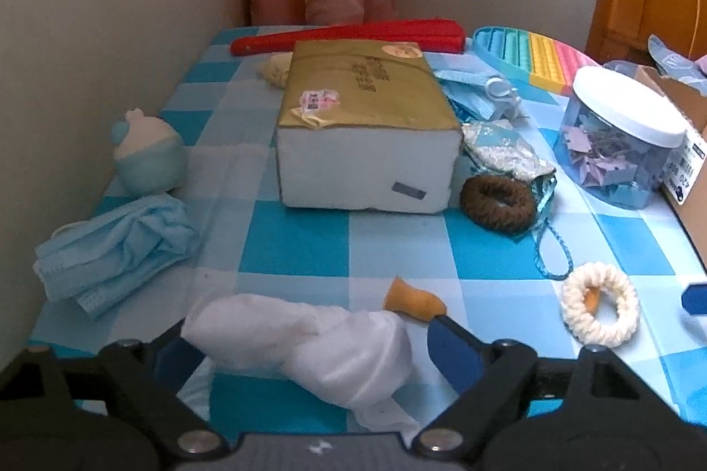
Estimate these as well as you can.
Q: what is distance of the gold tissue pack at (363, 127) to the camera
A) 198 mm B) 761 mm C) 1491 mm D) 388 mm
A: A
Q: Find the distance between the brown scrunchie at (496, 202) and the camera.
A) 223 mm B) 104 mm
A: A
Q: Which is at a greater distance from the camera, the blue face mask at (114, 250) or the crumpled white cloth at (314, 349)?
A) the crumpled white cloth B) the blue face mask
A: B
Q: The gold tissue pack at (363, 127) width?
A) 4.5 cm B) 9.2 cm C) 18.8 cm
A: B
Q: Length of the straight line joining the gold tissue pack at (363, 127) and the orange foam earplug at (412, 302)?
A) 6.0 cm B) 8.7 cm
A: B
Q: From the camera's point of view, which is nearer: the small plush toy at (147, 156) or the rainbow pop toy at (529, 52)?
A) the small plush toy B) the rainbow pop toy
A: A
